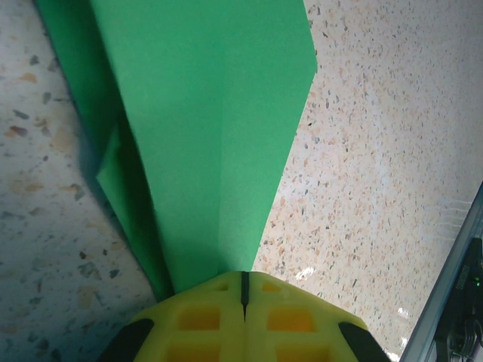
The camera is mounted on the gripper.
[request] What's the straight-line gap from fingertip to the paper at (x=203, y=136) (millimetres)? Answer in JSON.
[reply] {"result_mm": 49}
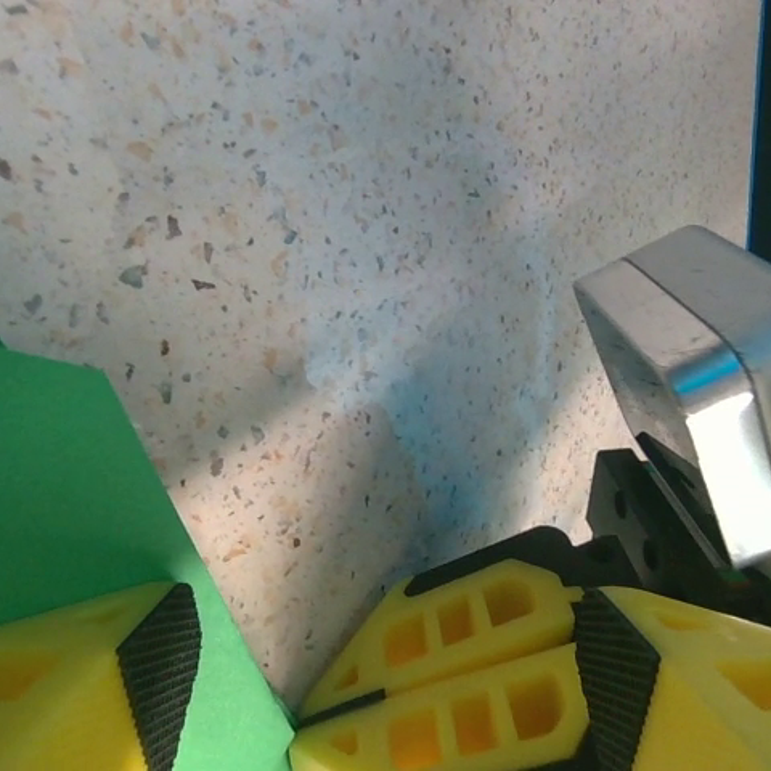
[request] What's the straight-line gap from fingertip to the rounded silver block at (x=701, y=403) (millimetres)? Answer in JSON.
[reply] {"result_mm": 53}
